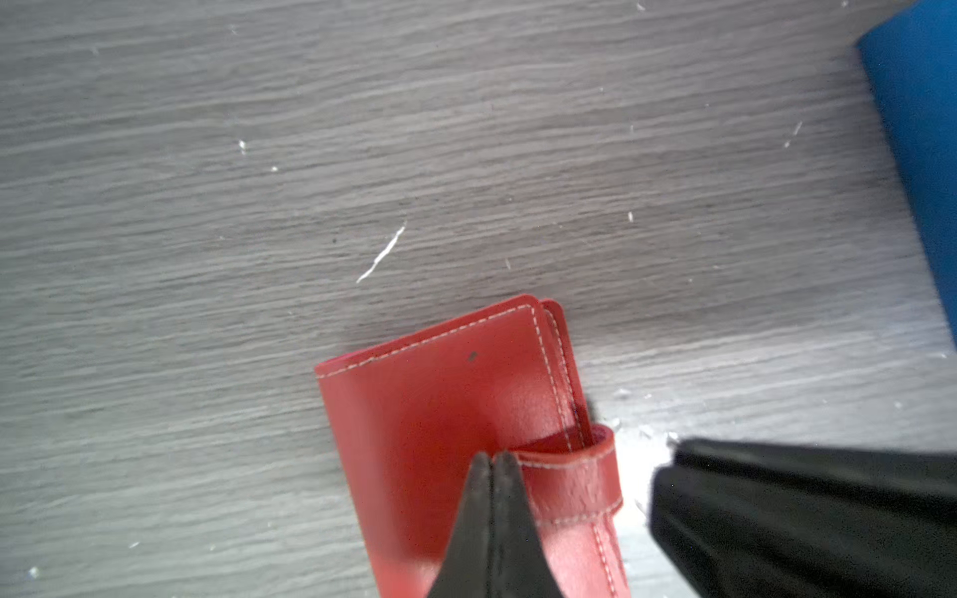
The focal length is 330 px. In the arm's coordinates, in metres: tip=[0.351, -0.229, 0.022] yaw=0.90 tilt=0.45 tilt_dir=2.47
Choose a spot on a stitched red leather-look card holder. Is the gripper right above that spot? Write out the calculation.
Stitched red leather-look card holder: at (470, 387)
Going straight down, the gripper lands at: (482, 456)
Offset right in the picture ≈ -0.003 m
Offset up in the picture ≈ 0.027 m
Picture right, in the arm's axes = (cos(yaw), sin(yaw)) = (cos(0.90), sin(0.90)) = (0.622, 0.783)
Picture up, in the arm's axes = (-sin(yaw), cos(yaw)) = (-0.783, 0.622)
Move = offset right · picture right + offset up · picture up = -0.003 · (0.622, 0.783) + 0.027 · (-0.783, 0.622) = (-0.023, 0.014) m
Goal = tip + move = (0.351, -0.229) + (-0.023, 0.014) = (0.328, -0.215) m
Length of the move = √((-0.023)² + 0.014²) = 0.027 m
Lined up (within 0.02 m)? 0.027 ≥ 0.02, so no
